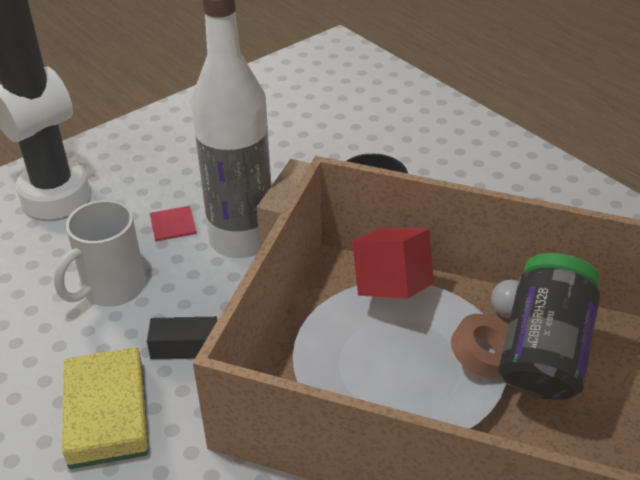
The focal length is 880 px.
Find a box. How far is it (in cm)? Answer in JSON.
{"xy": [178, 336], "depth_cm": 86.2}
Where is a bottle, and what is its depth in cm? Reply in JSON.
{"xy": [230, 137], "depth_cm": 87.6}
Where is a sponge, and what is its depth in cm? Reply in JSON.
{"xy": [103, 408], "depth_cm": 79.9}
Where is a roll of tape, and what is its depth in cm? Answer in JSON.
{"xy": [472, 351], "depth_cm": 81.1}
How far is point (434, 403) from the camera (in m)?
0.824
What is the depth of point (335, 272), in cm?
96.3
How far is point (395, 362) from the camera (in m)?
0.862
